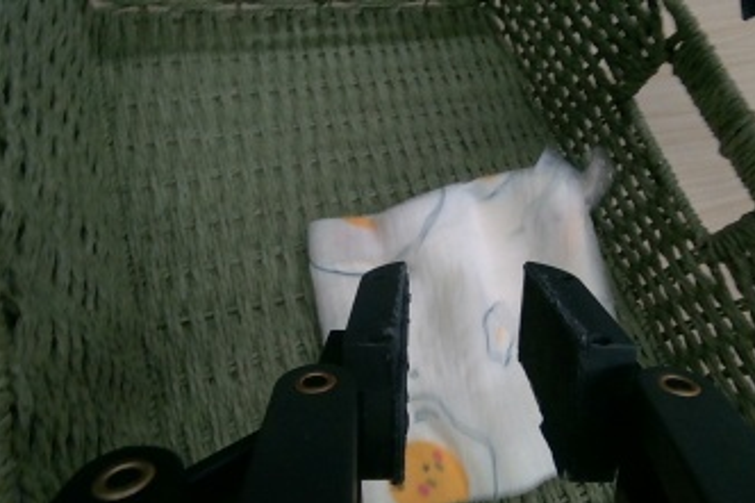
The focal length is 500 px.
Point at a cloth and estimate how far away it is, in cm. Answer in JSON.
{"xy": [501, 221], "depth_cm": 25.7}
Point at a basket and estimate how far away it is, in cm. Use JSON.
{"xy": [183, 126], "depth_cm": 26.6}
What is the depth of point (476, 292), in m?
0.246
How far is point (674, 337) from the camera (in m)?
0.261
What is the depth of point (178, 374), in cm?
21.8
